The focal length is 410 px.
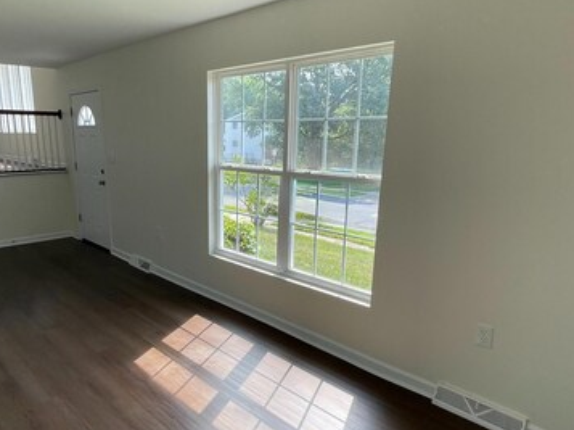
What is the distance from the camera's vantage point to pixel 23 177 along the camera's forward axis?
505 cm

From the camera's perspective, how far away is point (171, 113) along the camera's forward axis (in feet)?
11.9

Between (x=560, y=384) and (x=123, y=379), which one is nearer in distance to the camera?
(x=560, y=384)

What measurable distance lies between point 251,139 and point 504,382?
86.9 inches

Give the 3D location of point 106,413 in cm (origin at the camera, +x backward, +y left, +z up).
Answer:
(-202, 96, -105)

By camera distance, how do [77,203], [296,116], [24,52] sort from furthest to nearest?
[77,203] → [24,52] → [296,116]

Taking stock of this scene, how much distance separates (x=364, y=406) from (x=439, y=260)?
88cm

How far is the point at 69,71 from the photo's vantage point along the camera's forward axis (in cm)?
500

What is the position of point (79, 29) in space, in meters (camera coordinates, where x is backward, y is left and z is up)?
(-3.27, 1.71, 1.50)

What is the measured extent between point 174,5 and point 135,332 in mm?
2304

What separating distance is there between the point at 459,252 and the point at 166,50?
2.88 meters

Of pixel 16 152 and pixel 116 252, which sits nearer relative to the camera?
pixel 116 252

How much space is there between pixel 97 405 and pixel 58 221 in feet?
13.5

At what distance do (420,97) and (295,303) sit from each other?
61.5 inches

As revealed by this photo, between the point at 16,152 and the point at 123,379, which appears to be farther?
the point at 16,152

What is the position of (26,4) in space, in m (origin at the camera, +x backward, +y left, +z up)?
(-2.59, 1.71, 1.37)

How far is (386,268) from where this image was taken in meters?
2.43

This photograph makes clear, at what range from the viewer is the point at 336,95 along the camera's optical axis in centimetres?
262

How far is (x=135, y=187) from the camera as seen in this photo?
4.22 meters

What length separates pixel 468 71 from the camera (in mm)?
2059

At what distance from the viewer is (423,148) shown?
2225mm

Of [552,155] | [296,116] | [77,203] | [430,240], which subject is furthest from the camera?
[77,203]

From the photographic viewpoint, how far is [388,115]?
2.33 metres
